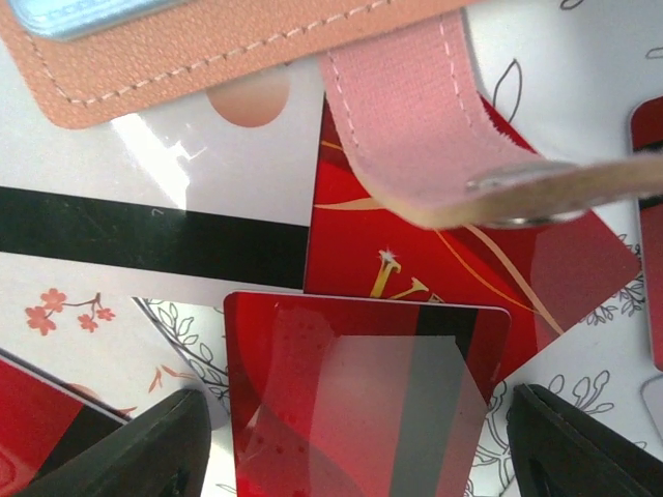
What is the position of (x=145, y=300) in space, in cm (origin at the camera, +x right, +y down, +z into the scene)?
(-3.5, 1.0, 8.6)

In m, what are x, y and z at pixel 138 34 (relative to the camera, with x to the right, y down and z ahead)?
(-0.026, -0.029, 0.062)

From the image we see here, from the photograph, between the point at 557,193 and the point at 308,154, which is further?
the point at 308,154

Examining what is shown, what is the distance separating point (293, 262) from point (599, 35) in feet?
0.195

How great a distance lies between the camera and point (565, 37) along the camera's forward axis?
2.48 inches

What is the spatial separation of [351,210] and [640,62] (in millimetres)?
49

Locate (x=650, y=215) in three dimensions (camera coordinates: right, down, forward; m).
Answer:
(0.054, -0.006, 0.072)

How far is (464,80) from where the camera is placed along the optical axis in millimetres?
64

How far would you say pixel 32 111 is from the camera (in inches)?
2.85

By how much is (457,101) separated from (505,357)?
0.051 metres

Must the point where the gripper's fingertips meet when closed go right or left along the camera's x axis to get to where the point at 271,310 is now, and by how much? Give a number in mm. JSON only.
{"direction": "left", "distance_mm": 18}

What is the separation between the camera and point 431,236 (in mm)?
77

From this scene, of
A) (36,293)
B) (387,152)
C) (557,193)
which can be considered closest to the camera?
(557,193)

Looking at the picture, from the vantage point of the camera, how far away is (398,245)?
7.8 centimetres

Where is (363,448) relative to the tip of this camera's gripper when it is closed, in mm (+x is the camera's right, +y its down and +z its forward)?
(0, 10, 4)

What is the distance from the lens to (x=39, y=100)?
0.068m

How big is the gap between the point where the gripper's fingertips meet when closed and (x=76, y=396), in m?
0.061

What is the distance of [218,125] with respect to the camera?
0.071 meters

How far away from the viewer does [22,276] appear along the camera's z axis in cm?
8.5

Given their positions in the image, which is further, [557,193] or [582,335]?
[582,335]

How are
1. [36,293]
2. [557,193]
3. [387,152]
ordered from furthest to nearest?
[36,293] > [387,152] > [557,193]

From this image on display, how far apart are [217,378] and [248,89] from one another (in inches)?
2.28

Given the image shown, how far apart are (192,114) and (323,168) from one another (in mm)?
22

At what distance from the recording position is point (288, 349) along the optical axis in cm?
8.9

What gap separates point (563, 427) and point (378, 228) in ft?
0.147

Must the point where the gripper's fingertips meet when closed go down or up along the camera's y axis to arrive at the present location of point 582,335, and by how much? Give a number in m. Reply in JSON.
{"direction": "up", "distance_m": 0.018}

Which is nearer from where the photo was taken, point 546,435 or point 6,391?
point 546,435
